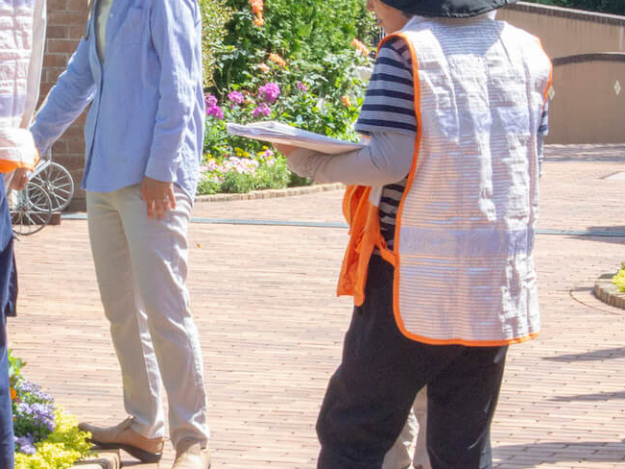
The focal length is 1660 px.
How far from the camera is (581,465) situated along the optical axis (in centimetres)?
596

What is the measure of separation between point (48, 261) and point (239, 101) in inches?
229

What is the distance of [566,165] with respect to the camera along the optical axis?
56.9 feet

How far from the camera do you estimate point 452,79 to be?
3789 mm

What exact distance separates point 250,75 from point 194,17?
10.8m

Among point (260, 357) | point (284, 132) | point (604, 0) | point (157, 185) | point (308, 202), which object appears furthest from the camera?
point (604, 0)

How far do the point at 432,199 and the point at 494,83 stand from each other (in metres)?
0.31

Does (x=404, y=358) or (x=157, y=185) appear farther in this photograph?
(x=157, y=185)

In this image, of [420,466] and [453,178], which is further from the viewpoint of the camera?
[420,466]

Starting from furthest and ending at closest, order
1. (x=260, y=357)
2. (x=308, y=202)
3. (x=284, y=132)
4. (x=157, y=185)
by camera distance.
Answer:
(x=308, y=202), (x=260, y=357), (x=157, y=185), (x=284, y=132)

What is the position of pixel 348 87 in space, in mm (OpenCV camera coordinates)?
(363, -1465, 16607)

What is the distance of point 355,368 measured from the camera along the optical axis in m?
3.90

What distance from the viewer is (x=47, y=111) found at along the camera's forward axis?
5560 mm

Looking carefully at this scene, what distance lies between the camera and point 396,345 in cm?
385

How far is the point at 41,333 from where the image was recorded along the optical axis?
803cm

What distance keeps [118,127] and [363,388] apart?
1.86 metres

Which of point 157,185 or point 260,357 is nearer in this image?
point 157,185

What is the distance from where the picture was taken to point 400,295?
3800mm

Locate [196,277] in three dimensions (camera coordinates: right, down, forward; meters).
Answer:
(-0.69, 0.25, 9.87)

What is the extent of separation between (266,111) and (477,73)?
11584 mm

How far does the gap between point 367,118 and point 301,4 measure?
1333 centimetres

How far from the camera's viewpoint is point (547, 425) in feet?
21.5

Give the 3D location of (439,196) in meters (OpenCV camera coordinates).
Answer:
(0.29, -0.09, 3.79)
